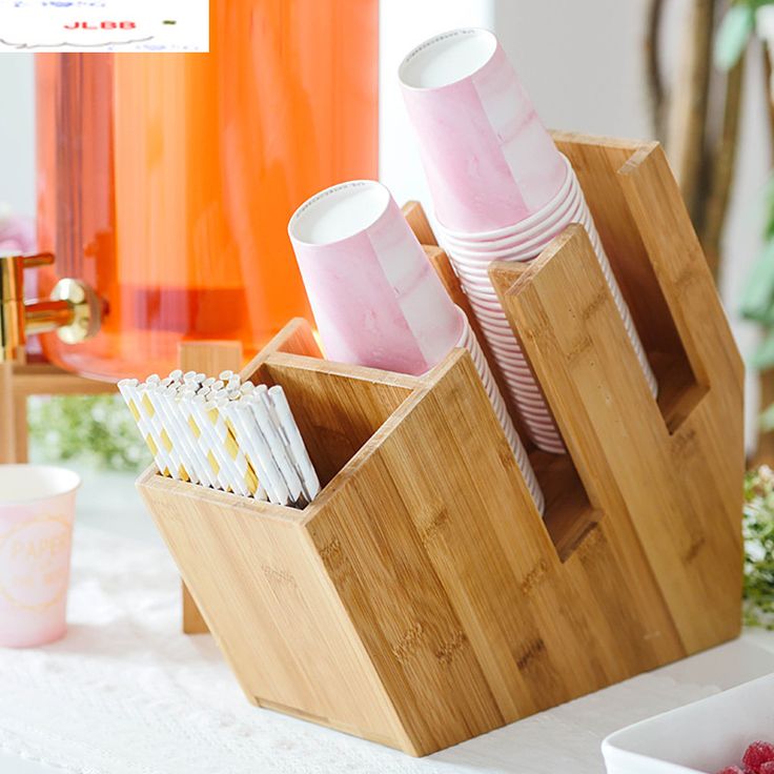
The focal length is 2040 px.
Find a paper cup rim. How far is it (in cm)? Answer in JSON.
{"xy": [522, 222], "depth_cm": 121.1}
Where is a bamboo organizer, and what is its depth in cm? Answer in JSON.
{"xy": [463, 517], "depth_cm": 117.9}
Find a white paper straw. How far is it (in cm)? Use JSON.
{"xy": [294, 442], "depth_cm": 113.0}
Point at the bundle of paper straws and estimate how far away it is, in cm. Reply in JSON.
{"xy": [223, 435], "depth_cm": 113.6}
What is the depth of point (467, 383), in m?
1.168
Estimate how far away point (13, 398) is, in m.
1.573
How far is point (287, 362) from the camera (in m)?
1.201
